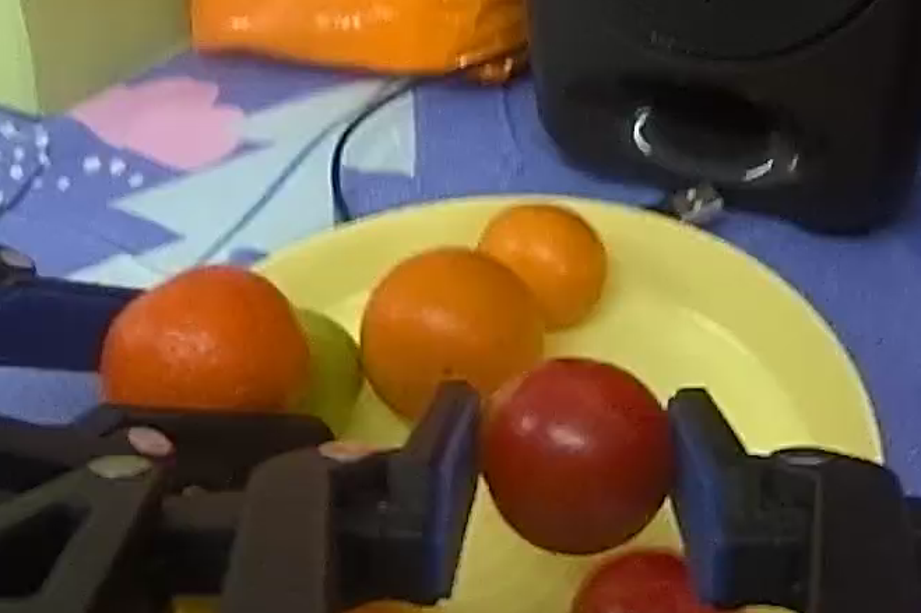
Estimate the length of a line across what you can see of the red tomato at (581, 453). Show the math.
Actual span ≈ 2.5 cm
Opposite edges: (499, 511), (656, 401)
Span in pixels = √((656 − 499)² + (511 − 401)²) = 192 px
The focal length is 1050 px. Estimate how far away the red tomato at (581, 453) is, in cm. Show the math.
Distance from the camera = focal length × actual span ÷ span in pixels = 1050 × 2.5 ÷ 192 = 13.7 cm
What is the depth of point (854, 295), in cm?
28.2
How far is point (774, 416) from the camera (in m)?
0.243
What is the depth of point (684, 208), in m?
0.321
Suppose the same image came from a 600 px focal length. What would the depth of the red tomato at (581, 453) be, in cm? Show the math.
Distance from the camera = focal length × actual span ÷ span in pixels = 600 × 2.5 ÷ 192 = 7.8 cm
